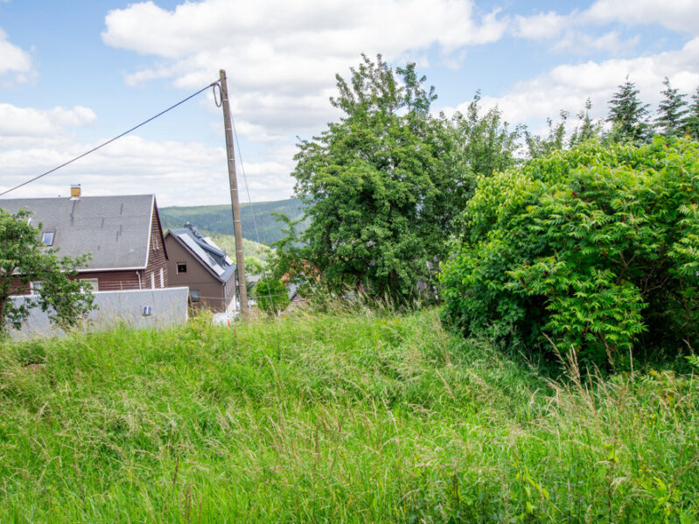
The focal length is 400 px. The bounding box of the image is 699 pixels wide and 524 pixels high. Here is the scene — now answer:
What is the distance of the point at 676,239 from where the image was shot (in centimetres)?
487

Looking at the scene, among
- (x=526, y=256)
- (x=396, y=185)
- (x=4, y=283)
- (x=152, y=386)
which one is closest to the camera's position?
(x=152, y=386)

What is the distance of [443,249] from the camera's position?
51.0 ft

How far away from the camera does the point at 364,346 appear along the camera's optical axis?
530 cm

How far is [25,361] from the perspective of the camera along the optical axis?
5.23 m

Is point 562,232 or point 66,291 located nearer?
point 562,232

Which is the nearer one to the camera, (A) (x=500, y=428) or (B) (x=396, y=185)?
(A) (x=500, y=428)

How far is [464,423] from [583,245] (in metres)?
3.04

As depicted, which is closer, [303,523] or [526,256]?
[303,523]

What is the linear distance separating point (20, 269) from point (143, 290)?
439 inches

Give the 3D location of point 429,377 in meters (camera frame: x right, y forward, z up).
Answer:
(0.88, 4.42, -1.26)

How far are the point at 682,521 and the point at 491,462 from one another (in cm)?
89

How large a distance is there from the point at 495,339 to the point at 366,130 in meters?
12.0

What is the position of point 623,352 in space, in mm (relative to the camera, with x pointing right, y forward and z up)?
(3475, 5105, -1142)

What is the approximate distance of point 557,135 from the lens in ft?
58.1

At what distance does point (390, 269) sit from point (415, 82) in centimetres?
946

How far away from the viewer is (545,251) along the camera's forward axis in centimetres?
559

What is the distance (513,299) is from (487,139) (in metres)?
13.2

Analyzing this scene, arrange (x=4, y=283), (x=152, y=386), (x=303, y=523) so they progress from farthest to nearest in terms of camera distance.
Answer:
(x=4, y=283), (x=152, y=386), (x=303, y=523)

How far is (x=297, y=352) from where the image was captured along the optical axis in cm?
514

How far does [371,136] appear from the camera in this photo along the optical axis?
15682 millimetres

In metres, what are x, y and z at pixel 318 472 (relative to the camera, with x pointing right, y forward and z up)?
(-0.18, 2.33, -1.21)

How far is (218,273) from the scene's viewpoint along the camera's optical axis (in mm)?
38980
